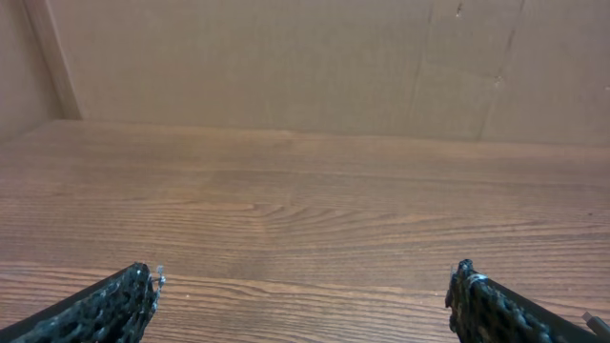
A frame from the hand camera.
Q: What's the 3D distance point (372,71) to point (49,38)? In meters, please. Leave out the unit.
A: 0.605
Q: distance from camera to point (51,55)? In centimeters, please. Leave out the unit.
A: 58.8
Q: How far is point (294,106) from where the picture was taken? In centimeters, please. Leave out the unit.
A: 60.6
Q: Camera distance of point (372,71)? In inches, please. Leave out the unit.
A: 22.2
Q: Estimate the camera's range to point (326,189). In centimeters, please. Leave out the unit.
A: 44.4
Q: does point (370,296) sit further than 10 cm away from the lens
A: Yes.
